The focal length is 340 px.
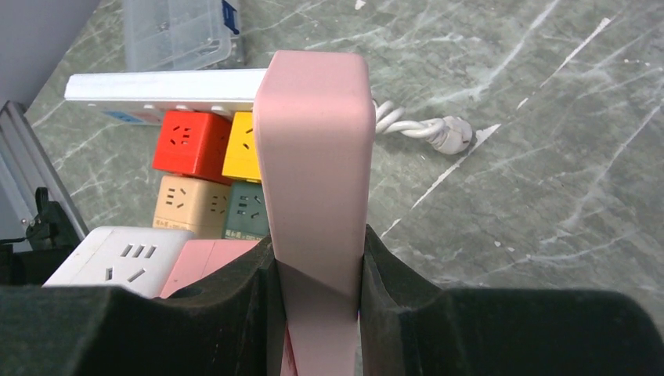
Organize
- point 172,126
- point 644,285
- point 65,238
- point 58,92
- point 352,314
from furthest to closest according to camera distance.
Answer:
point 58,92 → point 65,238 → point 172,126 → point 644,285 → point 352,314

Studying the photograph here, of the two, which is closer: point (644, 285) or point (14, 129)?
point (644, 285)

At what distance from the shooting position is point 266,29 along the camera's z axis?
1.220ft

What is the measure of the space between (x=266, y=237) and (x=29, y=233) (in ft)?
1.787

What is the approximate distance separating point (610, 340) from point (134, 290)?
0.171 meters

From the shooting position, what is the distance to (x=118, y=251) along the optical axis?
16.7cm

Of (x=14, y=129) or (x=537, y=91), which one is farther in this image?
(x=14, y=129)

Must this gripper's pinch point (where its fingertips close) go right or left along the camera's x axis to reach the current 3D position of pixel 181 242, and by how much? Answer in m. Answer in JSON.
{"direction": "left", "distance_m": 0.074}

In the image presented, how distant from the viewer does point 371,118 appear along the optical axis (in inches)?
3.02

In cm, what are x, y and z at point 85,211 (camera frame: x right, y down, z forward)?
(-34.1, 3.4, 45.4)

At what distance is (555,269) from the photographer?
10.29 inches

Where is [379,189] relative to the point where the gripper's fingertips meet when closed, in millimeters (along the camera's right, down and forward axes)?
(44, -15, 166)

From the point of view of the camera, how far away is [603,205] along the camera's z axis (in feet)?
0.833

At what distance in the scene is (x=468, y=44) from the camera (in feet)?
0.973

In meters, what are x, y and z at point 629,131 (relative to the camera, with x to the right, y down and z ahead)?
(0.218, -0.041, 0.251)

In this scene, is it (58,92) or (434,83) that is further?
(58,92)

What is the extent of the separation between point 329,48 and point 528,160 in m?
0.214

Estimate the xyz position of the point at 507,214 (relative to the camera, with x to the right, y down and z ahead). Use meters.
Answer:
(0.138, 0.023, 0.276)

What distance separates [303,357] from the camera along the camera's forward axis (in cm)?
14.3

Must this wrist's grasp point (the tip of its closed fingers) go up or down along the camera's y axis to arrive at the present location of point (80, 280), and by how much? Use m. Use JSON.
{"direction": "down", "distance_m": 0.025}

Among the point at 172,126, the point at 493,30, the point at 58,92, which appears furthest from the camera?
the point at 58,92

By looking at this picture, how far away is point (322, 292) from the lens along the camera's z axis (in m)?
0.114

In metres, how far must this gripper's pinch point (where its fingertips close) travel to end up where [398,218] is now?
0.169

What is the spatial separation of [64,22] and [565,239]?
0.681 m

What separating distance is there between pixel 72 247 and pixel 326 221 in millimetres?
496

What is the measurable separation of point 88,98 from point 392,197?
324 mm

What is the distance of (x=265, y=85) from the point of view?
7.8cm
